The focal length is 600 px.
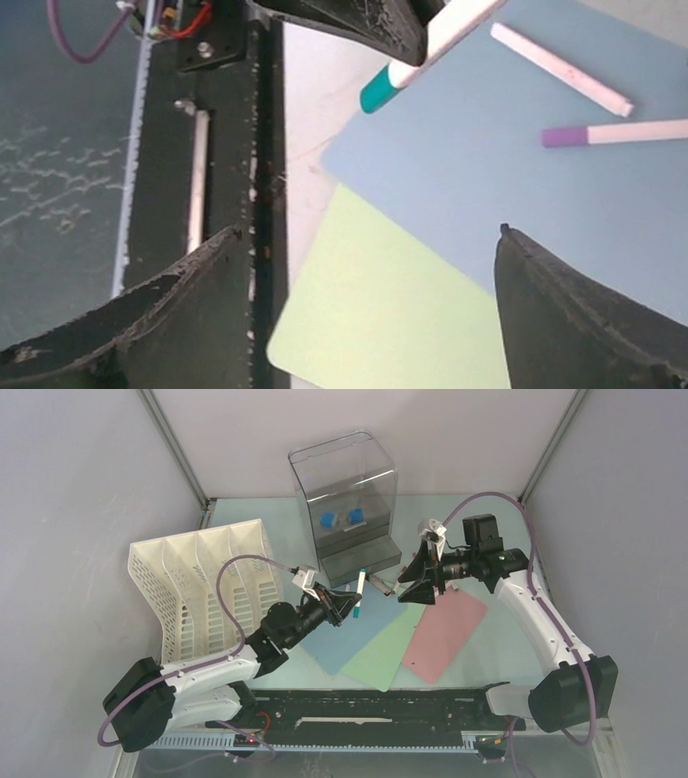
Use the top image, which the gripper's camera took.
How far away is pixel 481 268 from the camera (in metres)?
0.387

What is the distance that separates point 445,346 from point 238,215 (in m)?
0.196

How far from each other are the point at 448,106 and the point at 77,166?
1.137ft

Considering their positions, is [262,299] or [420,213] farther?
[262,299]

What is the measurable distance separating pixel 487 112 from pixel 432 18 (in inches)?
8.83

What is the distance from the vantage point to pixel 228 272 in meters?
0.127

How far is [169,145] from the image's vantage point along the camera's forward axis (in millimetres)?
531

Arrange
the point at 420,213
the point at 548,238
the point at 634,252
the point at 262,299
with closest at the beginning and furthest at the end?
the point at 634,252 → the point at 548,238 → the point at 420,213 → the point at 262,299

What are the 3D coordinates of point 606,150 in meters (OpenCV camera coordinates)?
(0.174, -0.029, 0.386)

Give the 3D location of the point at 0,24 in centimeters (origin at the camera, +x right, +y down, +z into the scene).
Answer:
(-39.0, -19.4, 69.3)

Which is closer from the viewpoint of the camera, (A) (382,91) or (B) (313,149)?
(A) (382,91)

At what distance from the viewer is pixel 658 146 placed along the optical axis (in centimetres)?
37.4

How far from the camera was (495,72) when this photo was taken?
441 mm

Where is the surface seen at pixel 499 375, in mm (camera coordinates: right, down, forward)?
(93, 108, 357)

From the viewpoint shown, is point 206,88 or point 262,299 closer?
point 262,299

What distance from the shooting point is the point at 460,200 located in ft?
1.348

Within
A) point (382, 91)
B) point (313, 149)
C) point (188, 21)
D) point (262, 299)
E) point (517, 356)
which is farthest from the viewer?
point (188, 21)

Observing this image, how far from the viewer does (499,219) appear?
0.395 metres

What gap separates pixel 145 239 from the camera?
0.503 metres

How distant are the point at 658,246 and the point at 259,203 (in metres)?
0.288

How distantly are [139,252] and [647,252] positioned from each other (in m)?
0.379

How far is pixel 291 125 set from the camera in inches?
19.54

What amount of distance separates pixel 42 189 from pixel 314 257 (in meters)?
0.294
